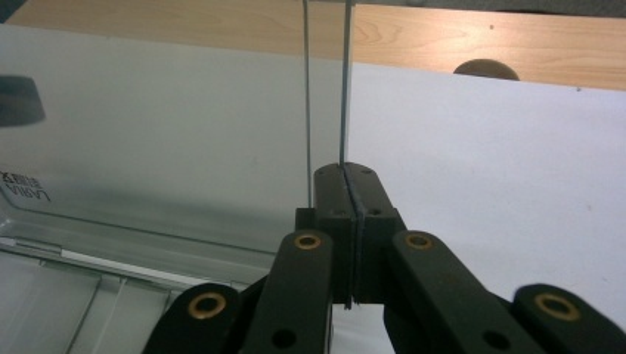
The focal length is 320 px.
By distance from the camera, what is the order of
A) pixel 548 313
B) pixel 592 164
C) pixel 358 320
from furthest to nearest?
pixel 592 164 > pixel 358 320 > pixel 548 313

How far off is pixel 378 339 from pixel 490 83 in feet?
0.606

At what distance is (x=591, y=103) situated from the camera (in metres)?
0.206

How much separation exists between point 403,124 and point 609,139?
12.1cm

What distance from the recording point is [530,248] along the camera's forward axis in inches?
6.77

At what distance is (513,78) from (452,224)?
5.62 inches

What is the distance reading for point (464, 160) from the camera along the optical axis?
20.0cm

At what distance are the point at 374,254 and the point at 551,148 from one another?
0.180 meters

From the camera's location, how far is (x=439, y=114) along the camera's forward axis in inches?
8.58

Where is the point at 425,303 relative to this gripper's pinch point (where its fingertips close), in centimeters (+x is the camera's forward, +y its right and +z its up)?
(-5.7, 1.1, -1.6)

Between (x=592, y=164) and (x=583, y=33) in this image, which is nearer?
(x=592, y=164)

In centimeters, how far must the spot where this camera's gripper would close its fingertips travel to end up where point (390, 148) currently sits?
11.1

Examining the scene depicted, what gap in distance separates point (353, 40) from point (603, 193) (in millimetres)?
212

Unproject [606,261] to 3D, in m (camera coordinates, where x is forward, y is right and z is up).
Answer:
(0.164, 0.151, -0.044)

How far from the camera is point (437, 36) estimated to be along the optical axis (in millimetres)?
278

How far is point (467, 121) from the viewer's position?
21.3 cm

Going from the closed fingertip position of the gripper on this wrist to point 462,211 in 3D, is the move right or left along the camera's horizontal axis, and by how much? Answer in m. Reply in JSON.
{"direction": "right", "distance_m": 0.079}

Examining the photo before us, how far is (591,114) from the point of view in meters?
0.203

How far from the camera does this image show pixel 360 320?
0.167 metres

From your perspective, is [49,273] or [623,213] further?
[49,273]

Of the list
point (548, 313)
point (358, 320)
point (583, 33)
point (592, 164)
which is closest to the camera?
point (548, 313)

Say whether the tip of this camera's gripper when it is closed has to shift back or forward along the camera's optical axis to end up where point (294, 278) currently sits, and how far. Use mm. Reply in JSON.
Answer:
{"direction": "back", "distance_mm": 51}

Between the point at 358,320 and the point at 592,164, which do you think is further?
the point at 592,164

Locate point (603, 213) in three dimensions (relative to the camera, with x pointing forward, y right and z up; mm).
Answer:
(175, 160, -20)

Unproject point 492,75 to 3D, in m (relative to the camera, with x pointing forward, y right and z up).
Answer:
(0.251, 0.141, 0.079)

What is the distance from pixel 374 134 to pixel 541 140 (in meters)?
0.103

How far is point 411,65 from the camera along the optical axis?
26.7 cm
